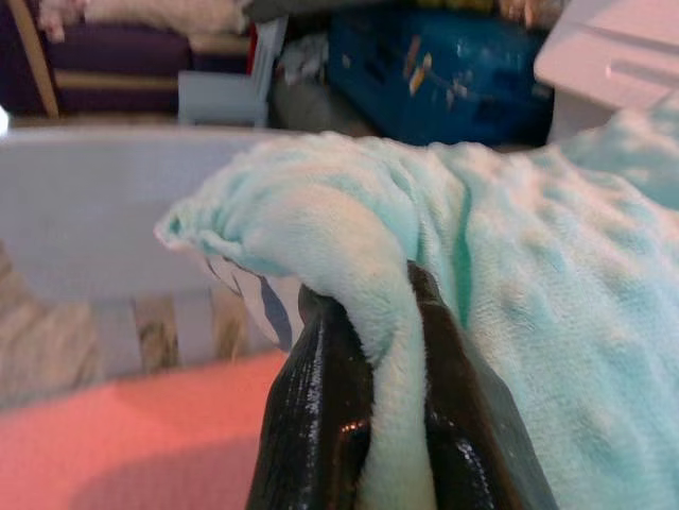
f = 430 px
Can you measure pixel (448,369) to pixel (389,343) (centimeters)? 0.9
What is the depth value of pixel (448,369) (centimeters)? 6.2
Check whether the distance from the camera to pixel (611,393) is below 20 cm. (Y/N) Y.
